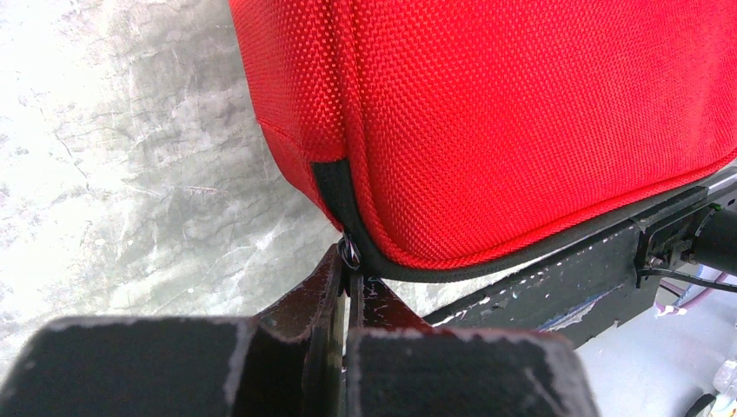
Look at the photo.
distance camera the spot at (559,151)
I need it in millimetres. Tell me briefly.
It's roughly 125 millimeters from the lens.
distance camera the spot at (213,124)
I need it in millimetres. Tell me briefly.
It's roughly 162 millimeters from the lens.
distance camera the spot at (322,271)
I need it in millimetres. Tell me briefly.
It's roughly 111 millimeters from the lens.
